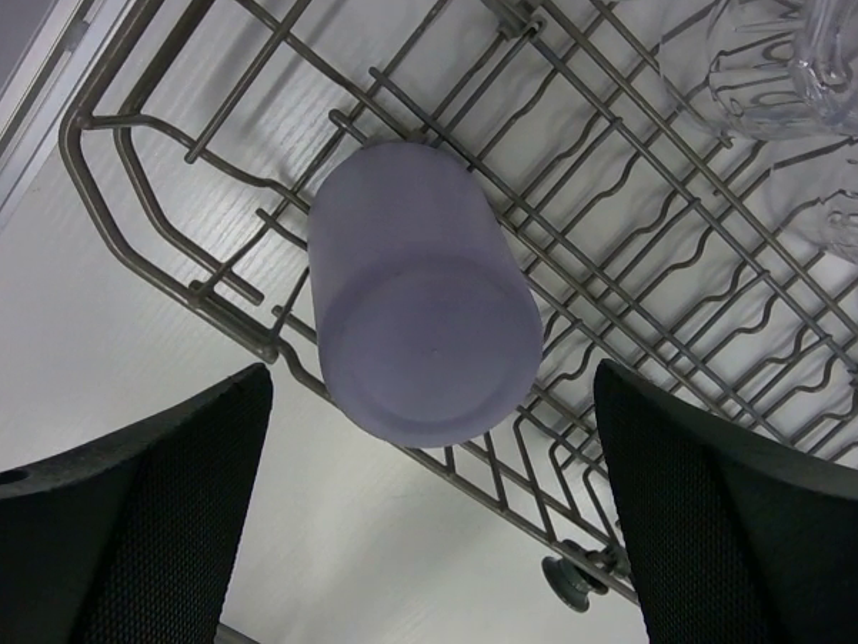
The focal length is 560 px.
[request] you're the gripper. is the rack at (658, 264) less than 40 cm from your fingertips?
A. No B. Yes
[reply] B
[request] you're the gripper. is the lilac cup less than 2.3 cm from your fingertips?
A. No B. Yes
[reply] B
